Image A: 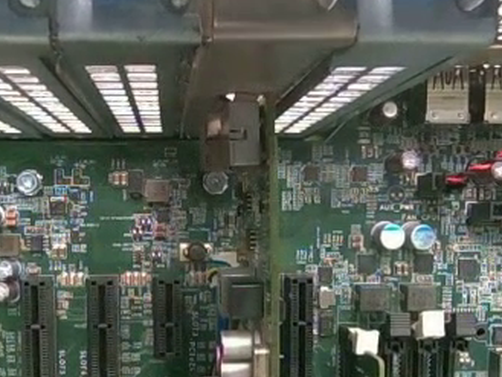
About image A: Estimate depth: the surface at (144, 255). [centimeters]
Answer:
It's about 18.8 cm away.
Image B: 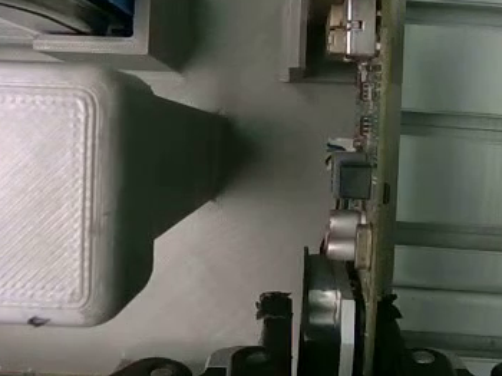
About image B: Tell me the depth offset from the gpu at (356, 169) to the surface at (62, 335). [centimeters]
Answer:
Something like 8.1 cm.
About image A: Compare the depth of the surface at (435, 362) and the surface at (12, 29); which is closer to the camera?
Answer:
It looks like the surface at (12, 29) is nearer.
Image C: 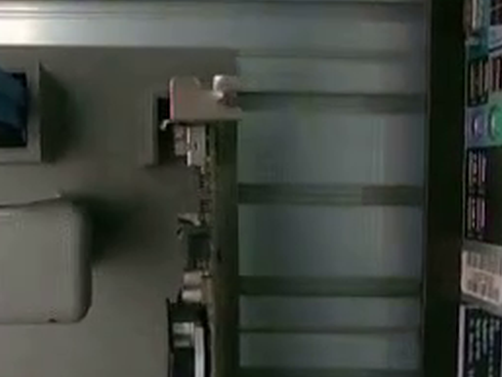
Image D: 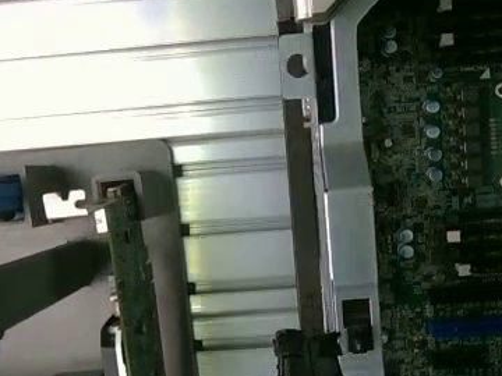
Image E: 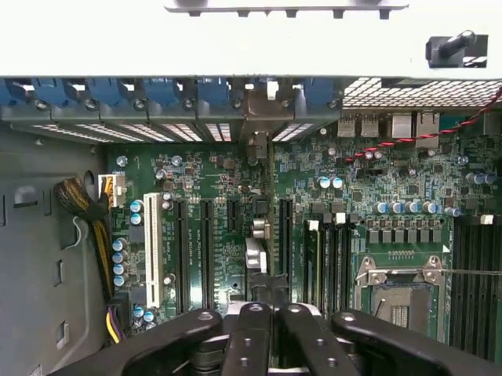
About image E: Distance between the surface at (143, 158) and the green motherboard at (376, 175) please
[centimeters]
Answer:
Roughly 18.1 cm.
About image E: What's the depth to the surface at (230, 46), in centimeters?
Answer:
Estimated at 8.9 cm.
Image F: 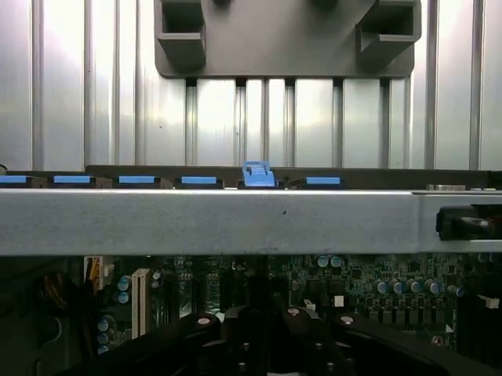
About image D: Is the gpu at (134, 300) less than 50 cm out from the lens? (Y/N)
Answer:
Y
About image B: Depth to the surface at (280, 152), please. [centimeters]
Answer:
Maybe 19.8 cm.
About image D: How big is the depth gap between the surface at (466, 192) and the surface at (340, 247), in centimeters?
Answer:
Estimated 13.9 cm.
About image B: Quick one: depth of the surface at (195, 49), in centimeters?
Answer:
It's 19.7 cm away.
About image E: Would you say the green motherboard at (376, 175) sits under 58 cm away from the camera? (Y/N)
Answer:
Y
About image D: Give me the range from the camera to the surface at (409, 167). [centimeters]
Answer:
Approximately 33.4 cm.
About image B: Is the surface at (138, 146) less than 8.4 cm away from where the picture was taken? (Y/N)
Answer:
Y
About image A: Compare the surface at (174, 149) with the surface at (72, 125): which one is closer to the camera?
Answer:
The surface at (72, 125), I think.
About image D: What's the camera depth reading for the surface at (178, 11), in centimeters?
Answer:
The camera is 36.1 cm from the surface at (178, 11).
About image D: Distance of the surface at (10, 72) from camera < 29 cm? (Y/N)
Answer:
N
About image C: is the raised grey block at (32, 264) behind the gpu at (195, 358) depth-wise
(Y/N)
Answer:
N
